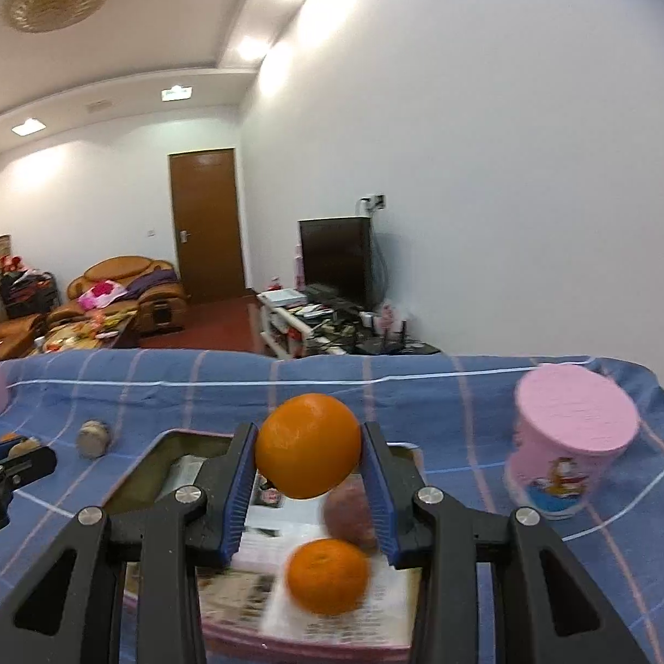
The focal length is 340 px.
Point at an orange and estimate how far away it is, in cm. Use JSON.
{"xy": [309, 442], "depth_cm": 10.6}
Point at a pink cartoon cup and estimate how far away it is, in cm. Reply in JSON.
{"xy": [575, 420], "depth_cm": 16.2}
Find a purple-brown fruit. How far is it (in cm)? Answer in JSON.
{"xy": [345, 506], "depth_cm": 18.0}
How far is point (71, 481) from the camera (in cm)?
24.7
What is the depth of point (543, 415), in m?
0.17
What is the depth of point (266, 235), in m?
3.42
